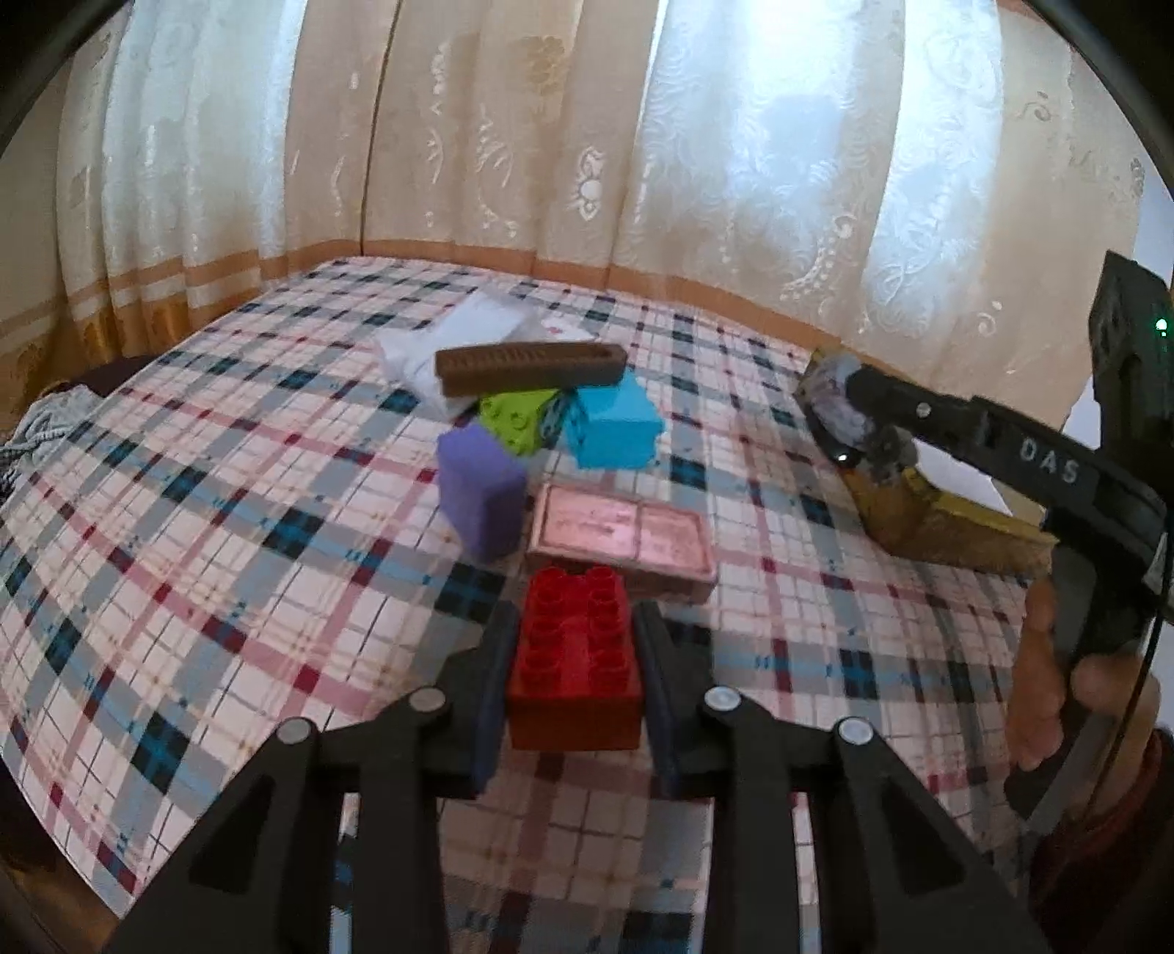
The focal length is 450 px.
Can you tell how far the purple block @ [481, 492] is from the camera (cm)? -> Approximately 15.1 centimeters
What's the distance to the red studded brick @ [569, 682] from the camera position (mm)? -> Approximately 91 millimeters
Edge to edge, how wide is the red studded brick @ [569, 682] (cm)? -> Approximately 2.6 centimeters
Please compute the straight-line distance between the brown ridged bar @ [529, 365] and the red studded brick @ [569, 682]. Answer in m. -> Approximately 0.155 meters
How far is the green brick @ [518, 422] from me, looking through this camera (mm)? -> Approximately 211 millimeters
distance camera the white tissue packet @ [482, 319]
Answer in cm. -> Approximately 23.4 centimeters
